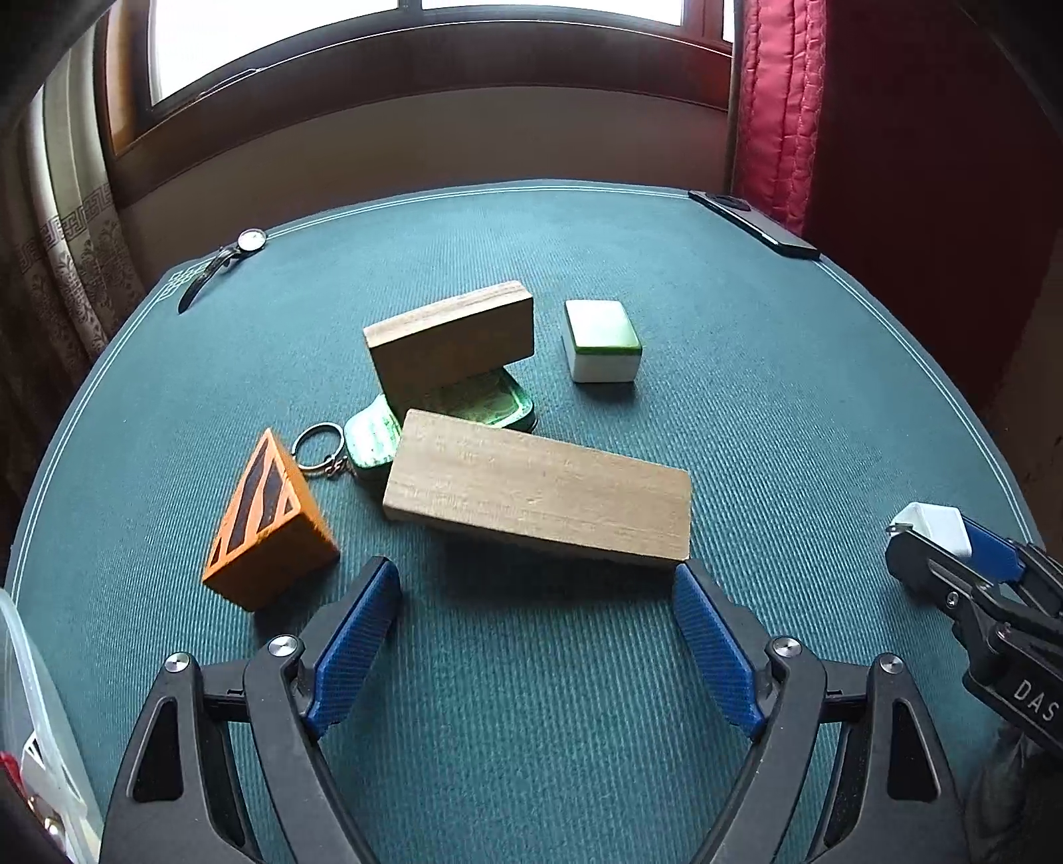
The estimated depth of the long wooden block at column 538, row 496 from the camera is 11 centimetres.
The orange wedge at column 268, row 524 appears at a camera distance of 10 centimetres.
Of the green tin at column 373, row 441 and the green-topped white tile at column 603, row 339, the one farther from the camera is the green-topped white tile.
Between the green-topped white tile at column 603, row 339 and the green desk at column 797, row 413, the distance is 11 centimetres.
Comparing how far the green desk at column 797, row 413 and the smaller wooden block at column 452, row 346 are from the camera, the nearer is the smaller wooden block.
